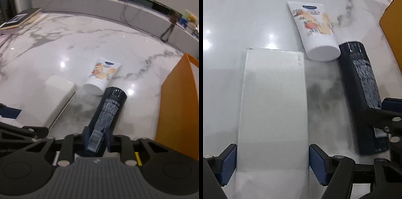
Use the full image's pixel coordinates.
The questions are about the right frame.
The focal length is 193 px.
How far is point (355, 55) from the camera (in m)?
0.207
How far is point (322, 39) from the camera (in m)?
0.207
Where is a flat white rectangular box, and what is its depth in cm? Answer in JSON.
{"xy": [274, 99], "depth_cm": 15.9}
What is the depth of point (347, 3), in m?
0.301
